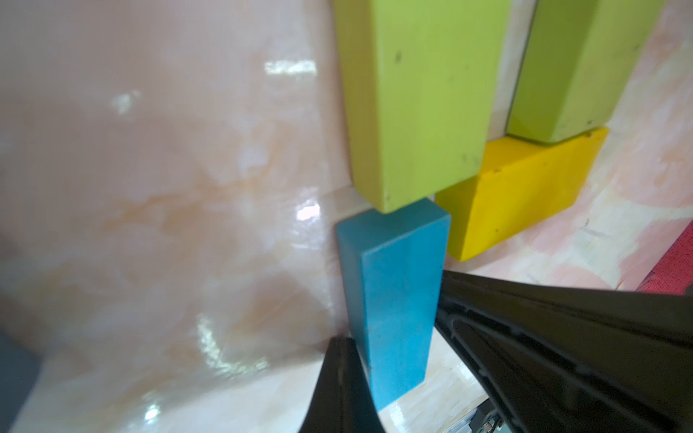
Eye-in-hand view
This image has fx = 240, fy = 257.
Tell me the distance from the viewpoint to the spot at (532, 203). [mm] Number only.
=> 80
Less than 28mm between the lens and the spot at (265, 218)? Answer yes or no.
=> no
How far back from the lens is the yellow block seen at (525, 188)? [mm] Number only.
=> 74
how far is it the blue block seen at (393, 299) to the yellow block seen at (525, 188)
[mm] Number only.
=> 51
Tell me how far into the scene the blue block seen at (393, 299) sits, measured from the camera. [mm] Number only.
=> 72
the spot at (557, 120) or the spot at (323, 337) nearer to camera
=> spot at (557, 120)
